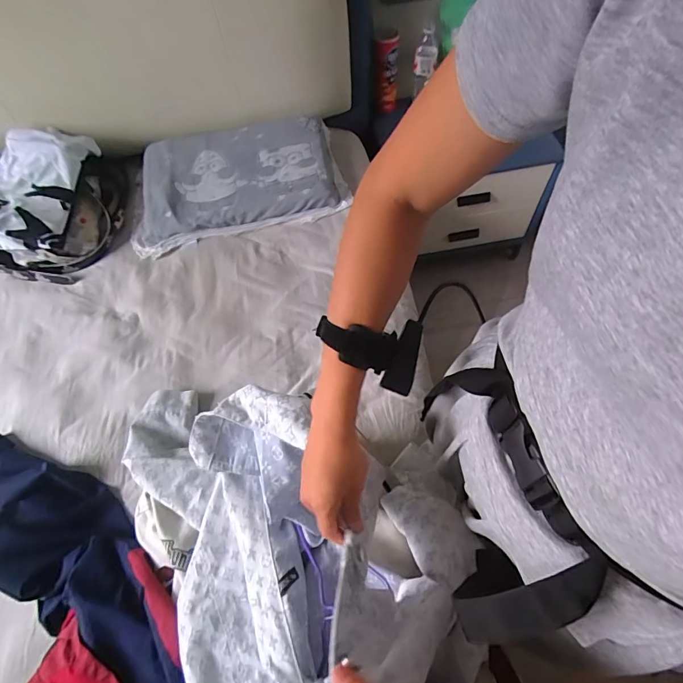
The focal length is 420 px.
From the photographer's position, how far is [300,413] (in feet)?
1.603

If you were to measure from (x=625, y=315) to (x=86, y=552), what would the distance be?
2.657 ft

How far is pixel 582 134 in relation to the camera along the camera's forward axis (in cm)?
19.7

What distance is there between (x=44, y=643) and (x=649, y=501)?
34.37 inches

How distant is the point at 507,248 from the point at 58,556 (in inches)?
60.36

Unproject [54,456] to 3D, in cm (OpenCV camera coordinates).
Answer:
(-56.7, 22.7, 82.5)

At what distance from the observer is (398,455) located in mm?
786

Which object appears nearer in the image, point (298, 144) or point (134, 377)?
point (134, 377)

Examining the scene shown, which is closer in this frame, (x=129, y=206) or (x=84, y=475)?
(x=84, y=475)

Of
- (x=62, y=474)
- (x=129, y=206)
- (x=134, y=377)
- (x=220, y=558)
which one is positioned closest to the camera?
(x=220, y=558)

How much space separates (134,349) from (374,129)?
99.8 centimetres

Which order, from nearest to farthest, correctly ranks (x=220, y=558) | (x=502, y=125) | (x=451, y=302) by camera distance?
(x=502, y=125) → (x=220, y=558) → (x=451, y=302)

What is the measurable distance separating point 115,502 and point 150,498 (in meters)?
0.131

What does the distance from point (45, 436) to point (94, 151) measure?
0.770m

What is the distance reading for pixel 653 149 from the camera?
15.4 cm

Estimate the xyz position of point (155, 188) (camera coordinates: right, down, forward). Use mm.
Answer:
(-490, -403, 1099)

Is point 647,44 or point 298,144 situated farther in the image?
point 298,144

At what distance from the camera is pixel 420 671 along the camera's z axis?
1.061 feet

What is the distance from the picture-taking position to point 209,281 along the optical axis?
3.404 feet

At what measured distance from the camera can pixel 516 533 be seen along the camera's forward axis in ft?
1.038

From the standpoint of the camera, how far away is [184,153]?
3.731 ft

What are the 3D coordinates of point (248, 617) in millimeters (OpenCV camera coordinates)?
(-127, 375, 566)

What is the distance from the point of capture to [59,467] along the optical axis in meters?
0.779
